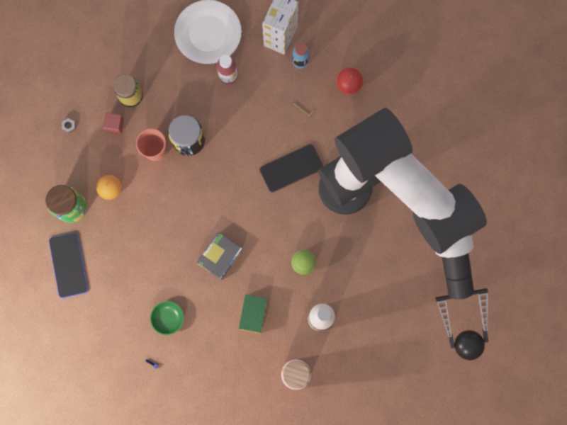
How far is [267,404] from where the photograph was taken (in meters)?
2.19

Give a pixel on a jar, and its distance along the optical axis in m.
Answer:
(295, 374), 2.077 m

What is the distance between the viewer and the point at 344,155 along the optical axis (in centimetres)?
171.6

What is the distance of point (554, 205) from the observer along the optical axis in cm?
227.2

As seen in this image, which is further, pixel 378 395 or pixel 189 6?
pixel 189 6

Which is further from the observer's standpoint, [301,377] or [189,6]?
[189,6]

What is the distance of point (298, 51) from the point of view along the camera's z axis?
2242 millimetres

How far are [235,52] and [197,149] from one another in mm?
295

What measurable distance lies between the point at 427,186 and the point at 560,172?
0.70 meters

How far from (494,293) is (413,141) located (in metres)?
0.44

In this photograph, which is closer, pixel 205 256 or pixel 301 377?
pixel 301 377

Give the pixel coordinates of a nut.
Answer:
(67, 122)

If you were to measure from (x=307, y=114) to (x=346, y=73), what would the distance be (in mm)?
146

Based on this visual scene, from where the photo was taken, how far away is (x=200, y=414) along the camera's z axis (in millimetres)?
2186

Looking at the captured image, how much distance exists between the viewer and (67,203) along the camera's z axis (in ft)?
7.07

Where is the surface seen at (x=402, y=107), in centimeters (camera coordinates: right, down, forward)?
(31.3, -27.7, 231.6)

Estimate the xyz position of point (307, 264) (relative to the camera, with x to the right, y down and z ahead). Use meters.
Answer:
(0.061, 0.130, 2.191)

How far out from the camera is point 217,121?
230.9 cm

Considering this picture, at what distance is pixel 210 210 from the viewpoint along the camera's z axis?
2.27m
